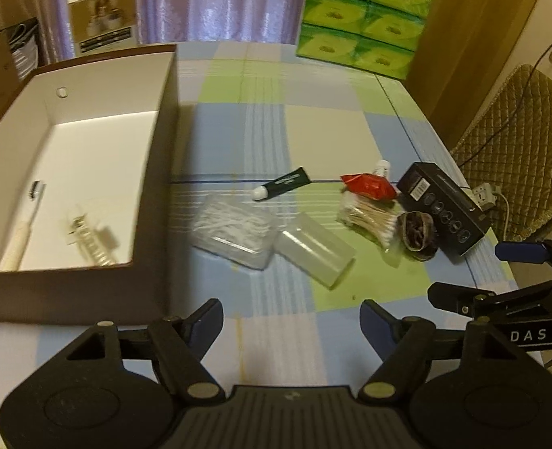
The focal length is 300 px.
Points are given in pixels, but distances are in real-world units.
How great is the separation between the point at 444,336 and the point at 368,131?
44.5 cm

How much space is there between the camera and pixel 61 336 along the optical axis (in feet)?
0.744

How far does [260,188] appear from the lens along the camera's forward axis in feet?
1.161

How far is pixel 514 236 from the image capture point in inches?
25.70

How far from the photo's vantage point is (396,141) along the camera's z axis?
0.468 meters

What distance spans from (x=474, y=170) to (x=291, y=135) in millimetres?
734

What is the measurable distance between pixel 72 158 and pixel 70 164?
1.1cm

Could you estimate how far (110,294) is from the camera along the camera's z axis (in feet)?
0.615

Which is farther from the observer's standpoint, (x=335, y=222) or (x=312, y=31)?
(x=312, y=31)

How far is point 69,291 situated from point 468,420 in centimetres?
23.3

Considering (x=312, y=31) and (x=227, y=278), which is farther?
(x=312, y=31)

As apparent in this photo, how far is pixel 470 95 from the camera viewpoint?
799 mm

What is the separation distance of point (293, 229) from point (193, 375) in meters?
0.261

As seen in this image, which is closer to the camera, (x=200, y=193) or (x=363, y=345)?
(x=363, y=345)

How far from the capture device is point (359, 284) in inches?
12.15

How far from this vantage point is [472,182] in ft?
2.712

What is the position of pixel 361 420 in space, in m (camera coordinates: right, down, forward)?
(0.017, 0.039, 0.049)

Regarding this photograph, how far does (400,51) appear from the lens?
551mm

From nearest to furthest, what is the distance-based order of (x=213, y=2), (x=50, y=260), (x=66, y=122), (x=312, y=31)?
(x=50, y=260) < (x=66, y=122) < (x=312, y=31) < (x=213, y=2)

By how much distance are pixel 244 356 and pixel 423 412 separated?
0.227 meters

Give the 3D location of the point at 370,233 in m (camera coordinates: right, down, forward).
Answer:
(0.111, 0.010, 0.341)

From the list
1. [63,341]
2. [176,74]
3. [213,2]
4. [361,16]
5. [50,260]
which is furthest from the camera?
[213,2]

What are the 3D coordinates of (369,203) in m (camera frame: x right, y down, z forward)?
(0.115, -0.026, 0.355)
